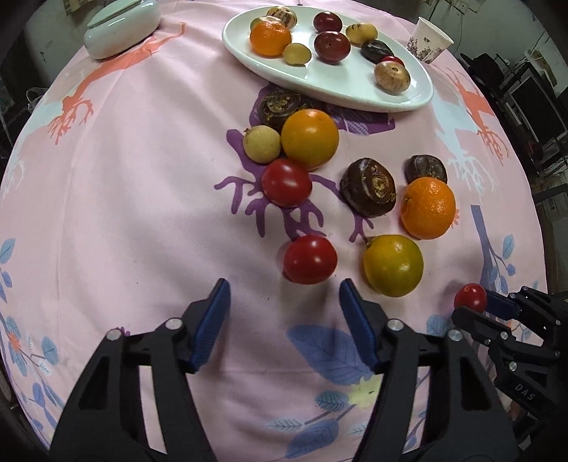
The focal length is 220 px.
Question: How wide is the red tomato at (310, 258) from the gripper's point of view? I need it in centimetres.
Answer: roughly 3.1 centimetres

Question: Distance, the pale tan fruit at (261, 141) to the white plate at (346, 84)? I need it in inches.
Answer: roughly 5.2 inches

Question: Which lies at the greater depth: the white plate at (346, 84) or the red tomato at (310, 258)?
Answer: the white plate

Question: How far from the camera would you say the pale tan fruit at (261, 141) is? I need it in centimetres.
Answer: roughly 13.5 centimetres

